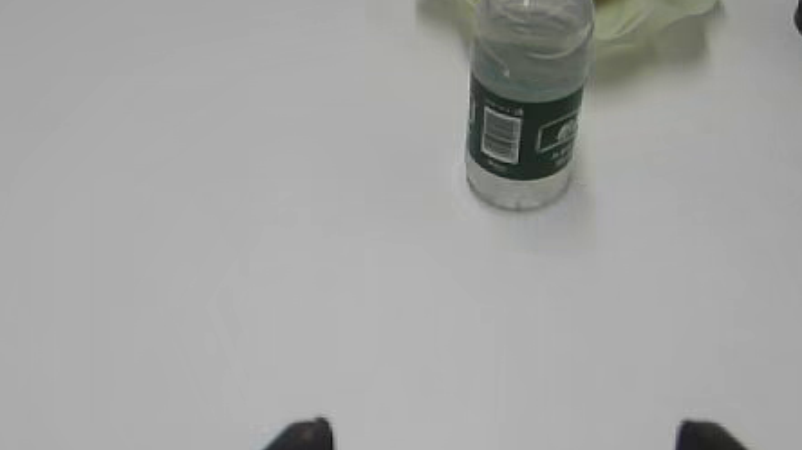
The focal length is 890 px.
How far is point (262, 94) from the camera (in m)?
0.539
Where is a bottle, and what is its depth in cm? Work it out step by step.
Pixel: (535, 8)
Opposite edges: (475, 33), (590, 42)
Apparent size = √((590 − 475)² + (42 − 33)²) = 115 px
Actual size ≈ 5.4 cm
Distance from the camera = focal length × actual size ÷ apparent size = 890 × 5.4 ÷ 115 = 41.8 cm
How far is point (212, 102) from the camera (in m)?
0.532
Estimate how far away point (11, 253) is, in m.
0.447
